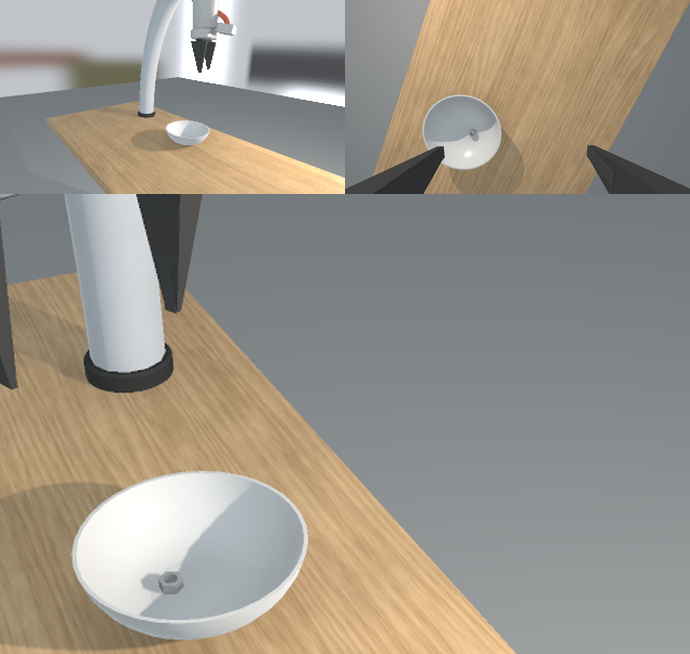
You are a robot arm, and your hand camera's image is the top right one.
> How far from the tips of my gripper is the nut at (472, 134)? Report lengths in mm.
316
> How far apart are the jaw tips and the bowl at (456, 128)? Report lengths in mm.
330
